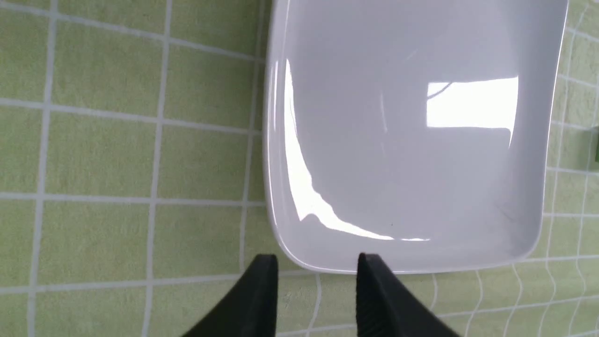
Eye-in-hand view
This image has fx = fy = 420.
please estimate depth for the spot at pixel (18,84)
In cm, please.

~17.9 centimeters.

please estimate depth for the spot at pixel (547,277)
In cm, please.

~37.6 centimeters.

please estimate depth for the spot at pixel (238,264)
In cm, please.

~23.2 centimeters.

